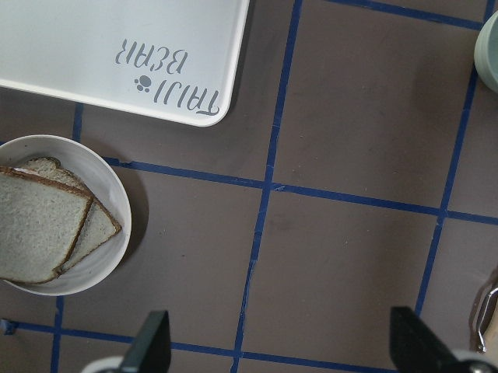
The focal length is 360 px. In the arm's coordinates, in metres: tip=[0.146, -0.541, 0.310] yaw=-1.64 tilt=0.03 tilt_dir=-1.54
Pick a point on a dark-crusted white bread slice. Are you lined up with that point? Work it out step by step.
Dark-crusted white bread slice: at (43, 211)
Going straight down, the gripper lands at: (253, 209)
Gap right in the picture ~ -0.256 m
Gap up in the picture ~ 0.006 m
Picture right, in the arm's axes = (cos(yaw), sin(yaw)) = (cos(-1.64), sin(-1.64)) = (-0.069, -0.998)
Picture up, in the arm's axes = (-sin(yaw), cos(yaw)) = (0.998, -0.069)
Move = gap right * picture right + gap up * picture up = -0.256 * (-0.069, -0.998) + 0.006 * (0.998, -0.069) = (0.024, 0.255) m
Goal = tip + move = (0.146, -0.541) + (0.024, 0.255) = (0.170, -0.286) m
Distance to move = sqrt(0.024**2 + 0.255**2) = 0.256 m
Lined up (within 0.02 m)? 0.256 >= 0.02, so no
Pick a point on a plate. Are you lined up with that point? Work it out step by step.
Plate: at (82, 161)
Going straight down, the gripper lands at: (253, 209)
Gap right in the picture ~ -0.210 m
Gap up in the picture ~ 0.067 m
Picture right, in the arm's axes = (cos(yaw), sin(yaw)) = (cos(-1.64), sin(-1.64)) = (-0.069, -0.998)
Picture up, in the arm's axes = (-sin(yaw), cos(yaw)) = (0.998, -0.069)
Move = gap right * picture right + gap up * picture up = -0.210 * (-0.069, -0.998) + 0.067 * (0.998, -0.069) = (0.081, 0.205) m
Goal = tip + move = (0.146, -0.541) + (0.081, 0.205) = (0.227, -0.336) m
Distance to move = sqrt(0.081**2 + 0.205**2) = 0.220 m
Lined up (within 0.02 m)? 0.220 >= 0.02, so no
